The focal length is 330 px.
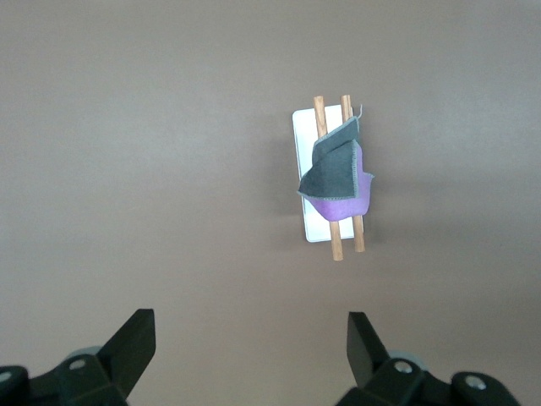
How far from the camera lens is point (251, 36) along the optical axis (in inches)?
22.74

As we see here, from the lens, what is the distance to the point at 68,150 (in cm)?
61.8

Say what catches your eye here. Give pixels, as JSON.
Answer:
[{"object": "rack", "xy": [303, 169]}]

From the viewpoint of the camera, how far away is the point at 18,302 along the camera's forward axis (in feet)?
2.17

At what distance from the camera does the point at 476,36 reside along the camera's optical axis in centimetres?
56.1

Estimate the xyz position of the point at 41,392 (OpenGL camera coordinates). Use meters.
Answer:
(-0.071, -0.058, -0.101)

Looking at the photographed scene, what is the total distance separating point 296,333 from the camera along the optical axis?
64.7 cm

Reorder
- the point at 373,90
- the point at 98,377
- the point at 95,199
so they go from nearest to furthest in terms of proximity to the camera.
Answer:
the point at 98,377, the point at 373,90, the point at 95,199

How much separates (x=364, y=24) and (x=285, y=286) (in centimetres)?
49.5

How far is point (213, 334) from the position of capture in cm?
65.5

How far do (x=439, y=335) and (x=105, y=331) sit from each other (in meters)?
0.67

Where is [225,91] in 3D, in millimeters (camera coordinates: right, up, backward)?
(-87, 208, -592)

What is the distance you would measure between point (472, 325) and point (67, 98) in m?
0.88

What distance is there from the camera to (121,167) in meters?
0.62

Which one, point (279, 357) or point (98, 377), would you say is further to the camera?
point (279, 357)

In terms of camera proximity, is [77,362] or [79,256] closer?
[77,362]

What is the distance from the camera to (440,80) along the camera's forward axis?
1.880 feet

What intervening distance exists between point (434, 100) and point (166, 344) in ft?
2.27
